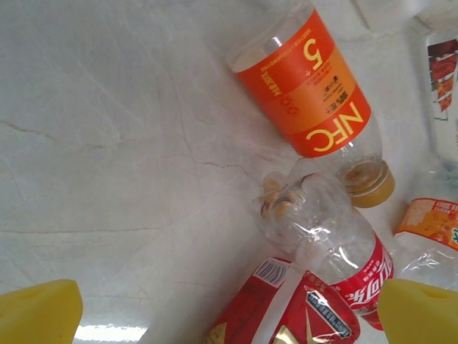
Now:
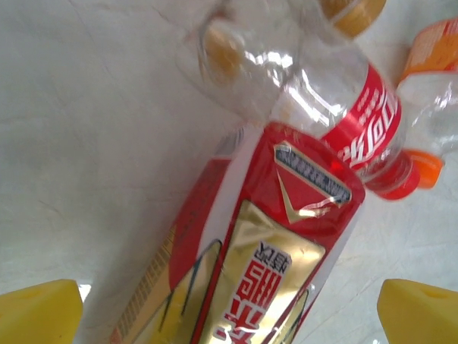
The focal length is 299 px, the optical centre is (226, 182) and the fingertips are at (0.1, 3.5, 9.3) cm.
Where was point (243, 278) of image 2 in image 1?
out of view
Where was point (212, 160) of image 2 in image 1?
[256, 279]
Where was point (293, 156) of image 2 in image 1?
[317, 300]
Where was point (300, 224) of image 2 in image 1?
out of view
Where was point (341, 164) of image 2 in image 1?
[347, 310]
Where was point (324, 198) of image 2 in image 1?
[333, 332]
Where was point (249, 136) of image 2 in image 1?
[290, 276]
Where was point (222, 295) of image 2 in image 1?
out of view
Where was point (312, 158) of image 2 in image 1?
[329, 304]
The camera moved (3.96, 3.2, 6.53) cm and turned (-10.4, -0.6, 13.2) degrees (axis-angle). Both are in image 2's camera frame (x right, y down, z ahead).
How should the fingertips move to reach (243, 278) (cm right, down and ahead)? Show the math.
In image 1: out of view, so can't triangulate
Depth ≈ 10.6 cm
Right of the camera = (x - centre x) · depth / focal length = (243 - 226) · 10.6 / 299 = 0.6 cm
Down from the camera = (y - centre y) · depth / focal length = (278 - 182) · 10.6 / 299 = 3.4 cm
From the fingertips = (right, down, depth) - fingertips = (0.6, 3.4, 10.6) - (0.1, 3.5, 9.3) = (0.5, -0.1, 1.3) cm
Between the fingers? maybe
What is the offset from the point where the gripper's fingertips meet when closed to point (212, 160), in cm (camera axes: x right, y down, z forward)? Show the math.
In image 1: (256, 279)
Lens distortion: small
With the camera's turn undone = (256, 279) rotated by (10.4, 0.6, -13.2) degrees = (272, 213)
Disparity in x = 272 - 212 = 60 px
Pixels from centre = 272 - 226 = 46 px
Depth = (focal length · move right - pixels from centre · move ahead) / disparity = (299 · 3.96 - 46 · 6.53) / 60 = (1184.04 - 300.38) / 60 = 883.66 / 60 = 14.7 cm
Right of the camera = (x - centre x) · depth / focal length = (212 - 226) · 14.7 / 299 = -0.7 cm
Down from the camera = (y - centre y) · depth / focal length = (160 - 182) · 14.7 / 299 = -1.1 cm
From the fingertips = (right, down, depth) - fingertips = (-0.7, -1.1, 14.7) - (0.1, 3.5, 9.3) = (-0.8, -4.6, 5.4) cm
Between the fingers? no
